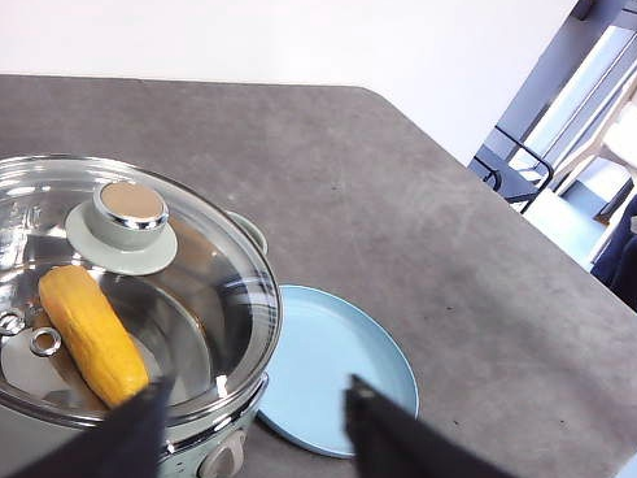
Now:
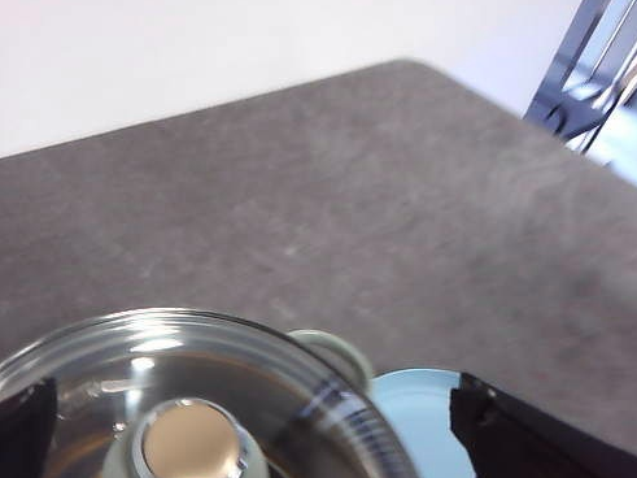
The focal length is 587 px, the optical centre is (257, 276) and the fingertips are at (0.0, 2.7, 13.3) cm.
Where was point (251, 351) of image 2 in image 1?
[179, 209]
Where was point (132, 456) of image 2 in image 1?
[93, 198]
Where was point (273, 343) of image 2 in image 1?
[200, 208]
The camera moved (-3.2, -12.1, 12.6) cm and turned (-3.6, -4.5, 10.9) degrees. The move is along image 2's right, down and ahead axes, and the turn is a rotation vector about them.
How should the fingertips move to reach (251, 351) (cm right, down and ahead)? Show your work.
In image 1: (179, 209)
Lens distortion: small
Without the rotation = (179, 209) rotated by (3.6, 4.5, -10.9) degrees = (210, 184)
Disparity in y = 184 - 351 = -167 px
Pixels from centre = 184 - 276 = -92 px
Depth = (focal length × move down - pixels from centre × move ahead) / disparity = (587 × (-12.1) - (-92) × 12.6) / (-167) = (-7102.7 - (-1159.2)) / (-167) = -5943.5 / (-167) = 35.6 cm
Right of the camera = (x - centre x) × depth / focal length = (251 - 257) × 35.6 / 587 = -0.4 cm
Down from the camera = (y - centre y) × depth / focal length = (351 - 276) × 35.6 / 587 = 4.5 cm
Offset = (right, down, depth) - fingertips = (-0.4, 4.5, 35.6) - (0.0, 2.7, 13.3) = (-0.4, 1.8, 22.3) cm
If I closed now, would that point be between the fingertips? no
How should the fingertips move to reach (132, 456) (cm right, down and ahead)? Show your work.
In image 1: (93, 198)
Lens distortion: small
Without the rotation = (93, 198) rotated by (3.6, 4.5, -10.9) degrees = (125, 190)
Disparity in y = 190 - 456 = -266 px
Pixels from centre = 190 - 276 = -86 px
Depth = (focal length × move down - pixels from centre × move ahead) / disparity = (587 × (-12.1) - (-86) × 12.6) / (-266) = (-7102.7 - (-1083.6)) / (-266) = -6019.1 / (-266) = 22.6 cm
Right of the camera = (x - centre x) × depth / focal length = (132 - 257) × 22.6 / 587 = -4.8 cm
Down from the camera = (y - centre y) × depth / focal length = (456 - 276) × 22.6 / 587 = 6.9 cm
Offset = (right, down, depth) - fingertips = (-4.8, 6.9, 22.6) - (0.0, 2.7, 13.3) = (-4.8, 4.2, 9.3) cm
If I closed now, would that point be between the fingertips? no
